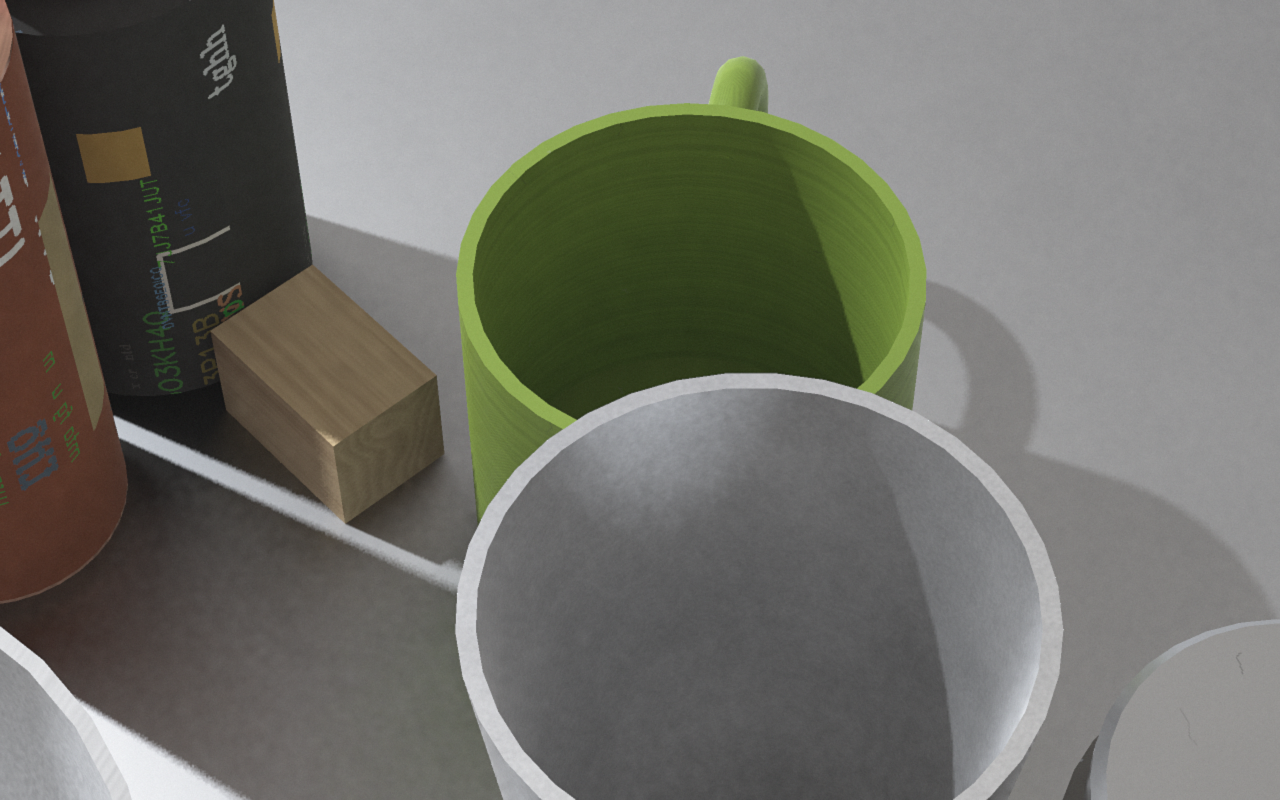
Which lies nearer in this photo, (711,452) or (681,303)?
(711,452)

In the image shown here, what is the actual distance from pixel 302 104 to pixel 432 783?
18.3 cm

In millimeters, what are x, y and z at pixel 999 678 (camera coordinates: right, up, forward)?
(56, -43, 419)

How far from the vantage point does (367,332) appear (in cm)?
54.5

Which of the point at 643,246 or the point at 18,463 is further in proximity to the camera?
the point at 643,246

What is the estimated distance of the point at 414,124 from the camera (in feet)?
2.02

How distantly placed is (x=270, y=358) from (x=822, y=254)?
113mm

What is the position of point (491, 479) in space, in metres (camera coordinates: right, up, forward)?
(-0.028, -0.015, 0.502)

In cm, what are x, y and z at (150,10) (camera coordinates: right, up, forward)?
(-8.8, 7.0, 48.2)

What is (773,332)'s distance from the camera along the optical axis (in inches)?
21.87

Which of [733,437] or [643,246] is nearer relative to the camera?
[733,437]

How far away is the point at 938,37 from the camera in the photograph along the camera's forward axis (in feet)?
2.08

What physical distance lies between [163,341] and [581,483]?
154 millimetres

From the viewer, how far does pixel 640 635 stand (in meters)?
0.46

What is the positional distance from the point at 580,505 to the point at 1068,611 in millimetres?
145

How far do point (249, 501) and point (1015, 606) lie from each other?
0.20m

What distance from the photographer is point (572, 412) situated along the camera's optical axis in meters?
0.56

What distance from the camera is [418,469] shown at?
1.820 ft

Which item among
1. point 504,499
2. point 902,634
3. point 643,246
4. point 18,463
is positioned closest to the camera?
point 504,499

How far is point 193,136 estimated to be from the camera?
1.668ft

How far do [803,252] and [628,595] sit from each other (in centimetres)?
10.9

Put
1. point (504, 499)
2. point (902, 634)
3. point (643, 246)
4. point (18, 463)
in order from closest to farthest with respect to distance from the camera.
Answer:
point (504, 499) → point (902, 634) → point (18, 463) → point (643, 246)

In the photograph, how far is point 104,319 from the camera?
1.776 feet
